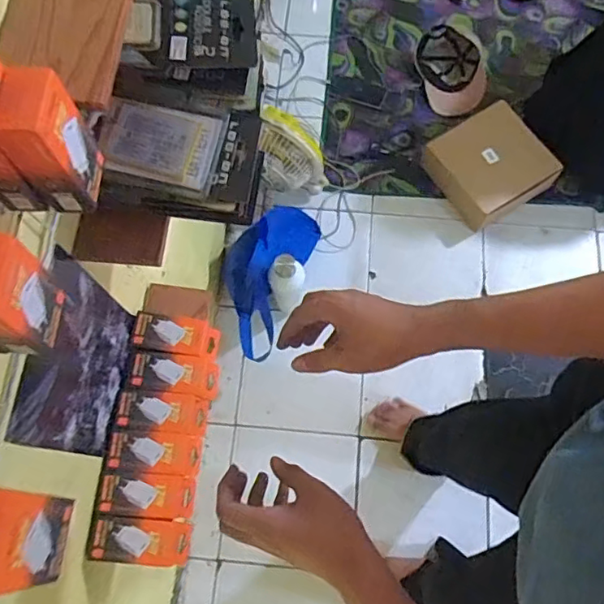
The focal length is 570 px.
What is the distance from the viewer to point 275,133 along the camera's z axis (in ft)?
4.524

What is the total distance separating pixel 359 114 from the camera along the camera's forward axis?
169.3cm

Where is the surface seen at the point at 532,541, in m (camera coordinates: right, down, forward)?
(0.195, 0.203, 0.484)

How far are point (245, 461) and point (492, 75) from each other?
1.312m

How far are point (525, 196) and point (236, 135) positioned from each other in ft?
3.765

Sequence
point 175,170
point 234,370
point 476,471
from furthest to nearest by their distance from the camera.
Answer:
point 234,370 > point 476,471 > point 175,170

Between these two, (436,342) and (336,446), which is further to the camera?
(336,446)

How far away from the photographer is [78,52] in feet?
1.530

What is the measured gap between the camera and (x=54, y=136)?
1.331 feet

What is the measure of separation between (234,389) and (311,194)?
1.856 ft

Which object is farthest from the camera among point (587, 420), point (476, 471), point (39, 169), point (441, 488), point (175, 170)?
point (441, 488)

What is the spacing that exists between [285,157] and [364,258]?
336mm

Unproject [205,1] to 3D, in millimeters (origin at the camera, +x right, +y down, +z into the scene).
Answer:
(-100, -313, 593)

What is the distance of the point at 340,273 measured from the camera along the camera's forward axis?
1.495 m

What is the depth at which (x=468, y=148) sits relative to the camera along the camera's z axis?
1.510m

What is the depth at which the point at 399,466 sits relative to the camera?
1315 mm

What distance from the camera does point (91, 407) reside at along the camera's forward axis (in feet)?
2.382

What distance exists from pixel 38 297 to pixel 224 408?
1005mm

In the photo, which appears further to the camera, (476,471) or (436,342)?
(476,471)

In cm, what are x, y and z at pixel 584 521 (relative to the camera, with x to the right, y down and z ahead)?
(19.9, 15.4, 40.0)

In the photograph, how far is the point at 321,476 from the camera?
133.0cm

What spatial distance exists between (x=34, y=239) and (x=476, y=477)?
2.839ft

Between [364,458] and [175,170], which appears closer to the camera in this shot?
[175,170]
